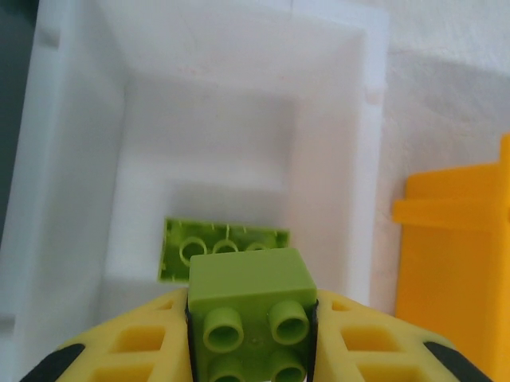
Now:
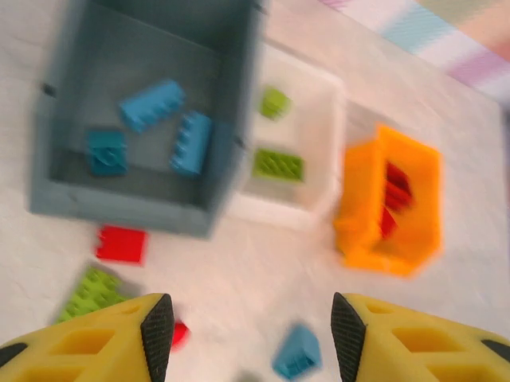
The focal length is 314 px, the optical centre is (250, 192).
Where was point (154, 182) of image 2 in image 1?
out of view
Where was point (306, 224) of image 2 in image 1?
out of view
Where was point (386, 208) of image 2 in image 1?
out of view
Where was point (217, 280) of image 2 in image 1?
out of view
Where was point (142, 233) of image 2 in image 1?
out of view
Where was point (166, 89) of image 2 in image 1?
out of view
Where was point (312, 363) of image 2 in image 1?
out of view
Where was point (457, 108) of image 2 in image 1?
out of view
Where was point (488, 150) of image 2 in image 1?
out of view
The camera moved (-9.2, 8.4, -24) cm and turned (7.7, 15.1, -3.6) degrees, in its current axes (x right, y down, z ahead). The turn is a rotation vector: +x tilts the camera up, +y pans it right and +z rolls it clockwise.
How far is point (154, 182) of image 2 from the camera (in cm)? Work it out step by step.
Match in image 1: out of view, so can't triangulate
Estimated depth ≈ 33.4 cm
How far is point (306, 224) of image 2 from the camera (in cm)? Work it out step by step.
Match in image 1: out of view, so can't triangulate
Estimated depth ≈ 36.9 cm
